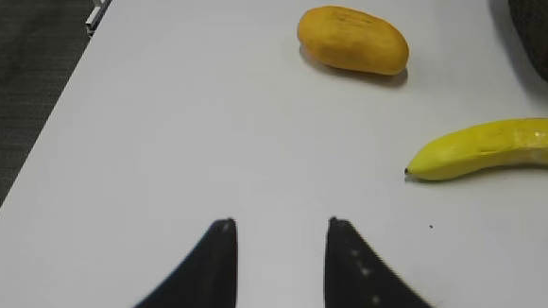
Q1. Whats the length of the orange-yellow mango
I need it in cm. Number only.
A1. 10.6

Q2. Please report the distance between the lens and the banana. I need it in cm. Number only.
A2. 35.6

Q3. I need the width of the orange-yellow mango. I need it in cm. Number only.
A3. 5.7

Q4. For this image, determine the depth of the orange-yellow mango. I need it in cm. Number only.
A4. 42.3

